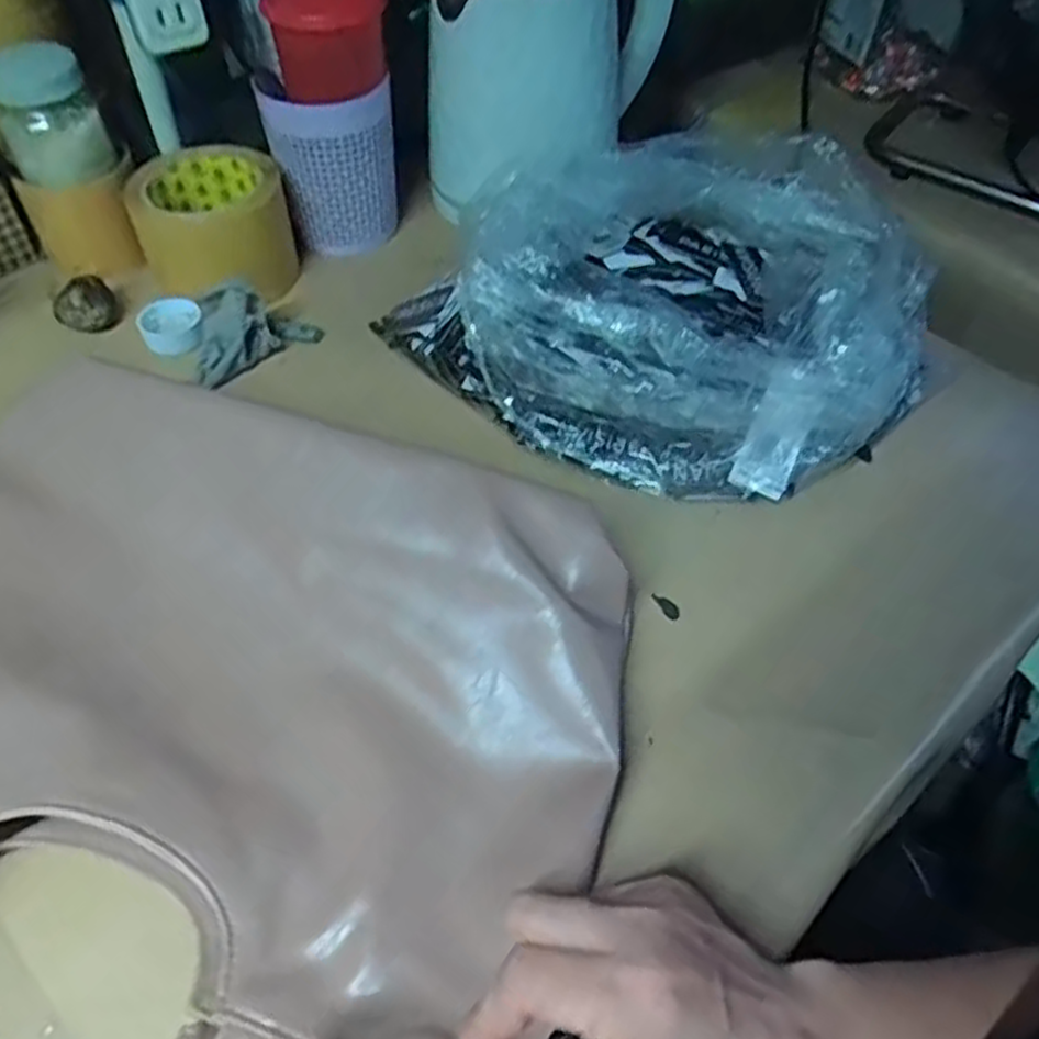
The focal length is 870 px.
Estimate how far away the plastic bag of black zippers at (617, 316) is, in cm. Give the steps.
Endpoints: (372, 323), (923, 341)
Actual span ≈ 33.6 cm
Span in pixels = √((923 - 372)² + (341 - 323)²) = 551 px
Depth = focal length × actual span / span in pixels = 870 × 33.6 / 551 = 53.1 cm
